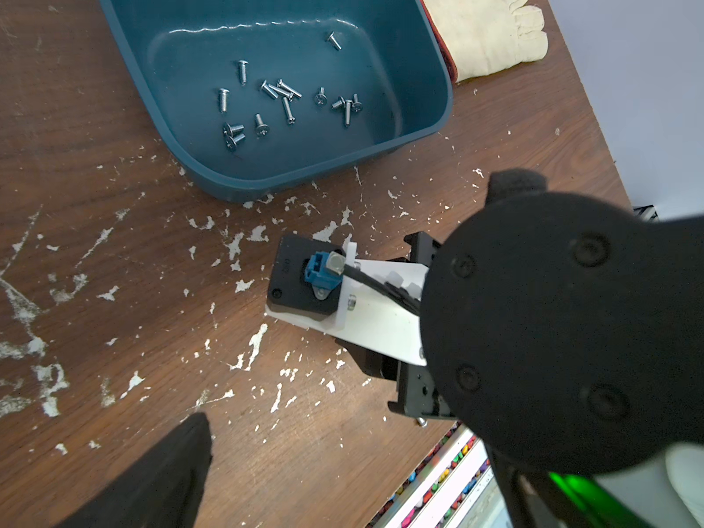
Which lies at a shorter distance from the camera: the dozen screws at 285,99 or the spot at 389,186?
the dozen screws at 285,99
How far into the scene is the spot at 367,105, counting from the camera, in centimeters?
30.2 cm
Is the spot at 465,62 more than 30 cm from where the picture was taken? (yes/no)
yes
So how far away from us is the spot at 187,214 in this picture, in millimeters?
221 mm
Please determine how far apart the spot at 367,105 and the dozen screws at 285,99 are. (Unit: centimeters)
8.6 cm
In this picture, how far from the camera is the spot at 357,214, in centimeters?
28.5 cm
